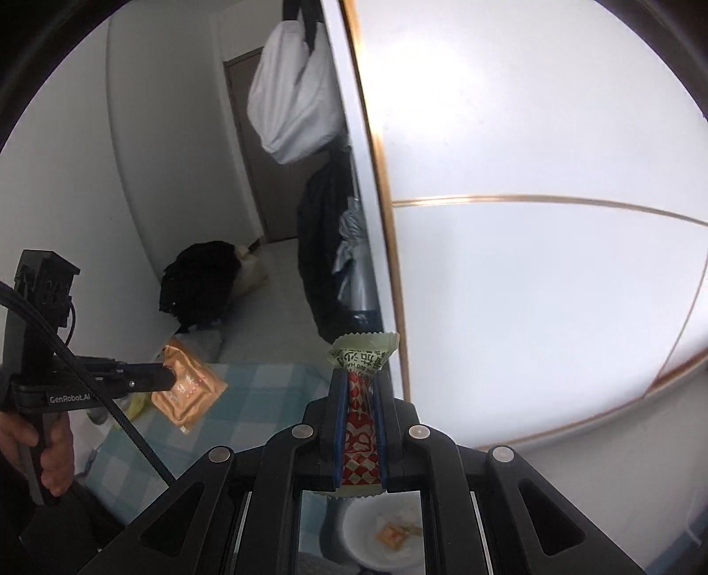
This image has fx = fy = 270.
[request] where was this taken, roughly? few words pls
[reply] Indoors, in a room
[request] Let me check the distance from the surface at (555,358) to the white bin at (384,531). Use centimetres. Just the number.
[reply] 53.2
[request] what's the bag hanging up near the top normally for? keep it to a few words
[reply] Carrying things
[request] Between the surface at (426,195) and the surface at (297,432), which is at greater depth?
[reply] surface at (426,195)
[request] Camera-to-white bin at (384,531) range, in centimetres? Just the number.
[reply] 48.3
[request] So how far away from us is the surface at (290,200) in this picture, in centimetres? Just the number.
[reply] 241.2
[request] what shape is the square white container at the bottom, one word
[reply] Round
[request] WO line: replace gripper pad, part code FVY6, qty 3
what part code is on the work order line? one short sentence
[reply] The part code is FVY6.
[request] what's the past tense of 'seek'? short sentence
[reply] The past tense of 'seek' is 'sought'.
